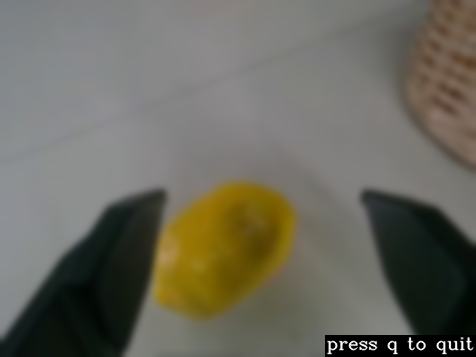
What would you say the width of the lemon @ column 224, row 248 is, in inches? 1.9 in
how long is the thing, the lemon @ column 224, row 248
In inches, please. 2.9 in
